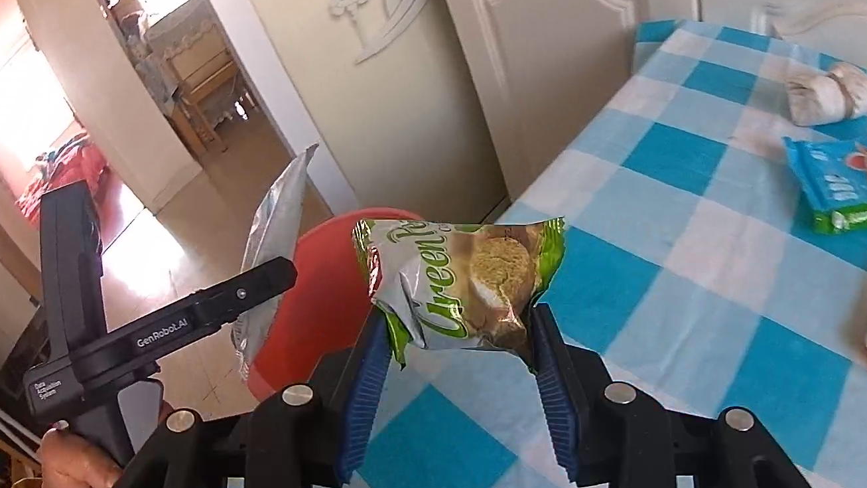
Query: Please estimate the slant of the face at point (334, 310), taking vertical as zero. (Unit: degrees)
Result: Approx. 1 degree.
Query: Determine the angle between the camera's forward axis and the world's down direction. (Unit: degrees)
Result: Approx. 45 degrees.
